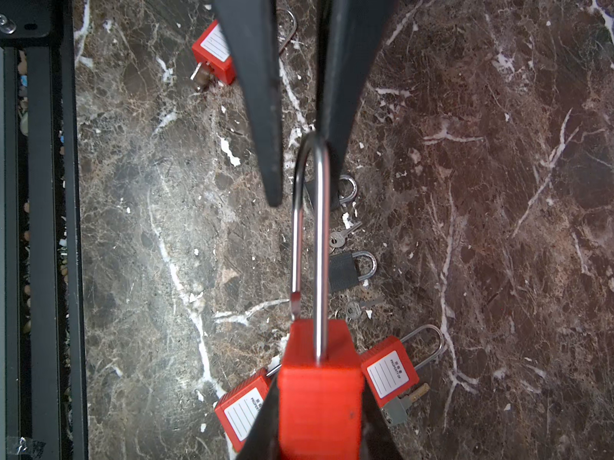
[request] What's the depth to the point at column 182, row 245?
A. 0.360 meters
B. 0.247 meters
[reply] B
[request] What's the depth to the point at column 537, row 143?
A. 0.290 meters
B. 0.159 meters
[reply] A
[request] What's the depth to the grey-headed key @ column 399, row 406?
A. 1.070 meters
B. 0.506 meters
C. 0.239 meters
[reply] C
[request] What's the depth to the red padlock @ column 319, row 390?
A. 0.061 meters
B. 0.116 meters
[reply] A
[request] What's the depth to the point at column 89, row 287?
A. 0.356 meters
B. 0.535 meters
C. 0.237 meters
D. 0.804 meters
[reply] C
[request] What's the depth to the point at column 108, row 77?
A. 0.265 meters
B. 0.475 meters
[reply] A
